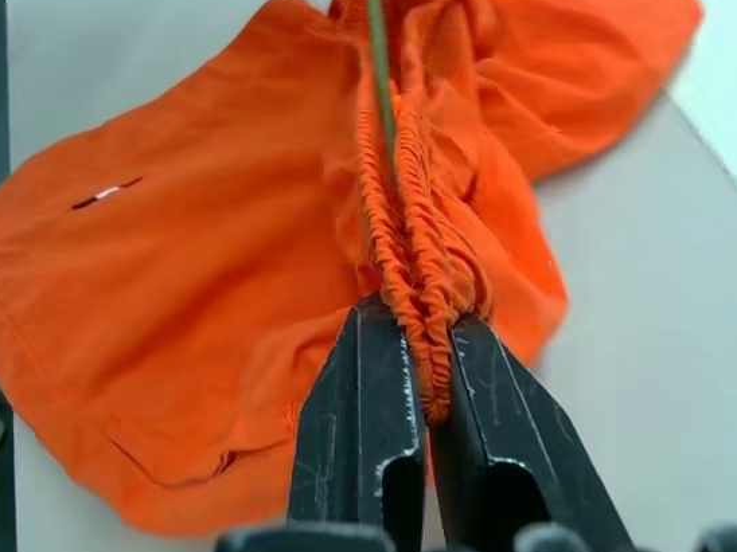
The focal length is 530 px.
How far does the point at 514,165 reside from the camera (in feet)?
0.72

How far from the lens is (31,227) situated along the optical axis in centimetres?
22.3

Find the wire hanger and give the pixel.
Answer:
(377, 54)

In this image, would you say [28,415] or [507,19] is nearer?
[28,415]

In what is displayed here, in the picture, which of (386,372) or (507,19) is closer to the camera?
(386,372)

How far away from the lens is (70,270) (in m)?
0.21

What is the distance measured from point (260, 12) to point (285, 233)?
0.14 metres

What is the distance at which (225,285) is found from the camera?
21.6cm

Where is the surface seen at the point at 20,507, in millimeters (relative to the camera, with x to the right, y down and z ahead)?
(-140, 93, 211)

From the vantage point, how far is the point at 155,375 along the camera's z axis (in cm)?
19.7

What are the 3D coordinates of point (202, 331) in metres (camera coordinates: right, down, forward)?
(-0.065, 0.022, 0.208)

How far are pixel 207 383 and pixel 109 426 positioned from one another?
0.117 ft

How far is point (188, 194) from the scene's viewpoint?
230mm

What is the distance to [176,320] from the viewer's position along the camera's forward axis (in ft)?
0.68

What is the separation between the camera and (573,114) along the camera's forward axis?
0.25 meters

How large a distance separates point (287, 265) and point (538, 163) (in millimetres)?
121

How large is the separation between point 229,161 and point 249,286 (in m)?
0.06

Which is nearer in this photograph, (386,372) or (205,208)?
(386,372)
